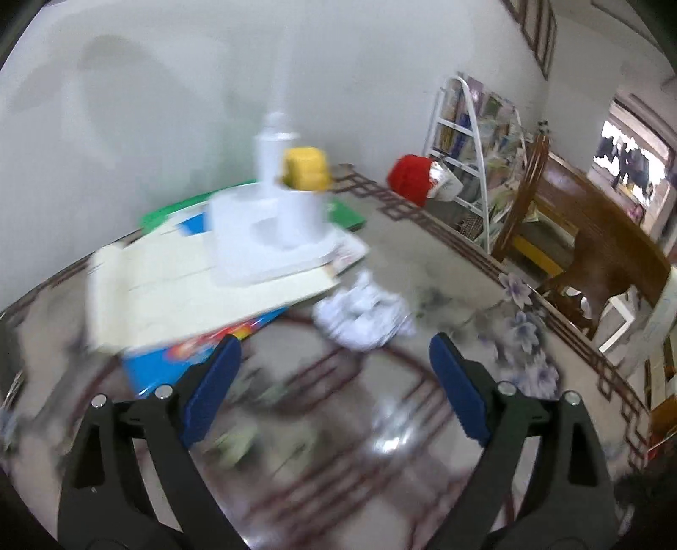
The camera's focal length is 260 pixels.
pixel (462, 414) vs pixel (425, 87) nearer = pixel (462, 414)
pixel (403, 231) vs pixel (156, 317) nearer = pixel (156, 317)
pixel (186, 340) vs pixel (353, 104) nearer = pixel (186, 340)
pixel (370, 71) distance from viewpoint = 45 cm
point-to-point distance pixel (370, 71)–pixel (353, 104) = 9 cm
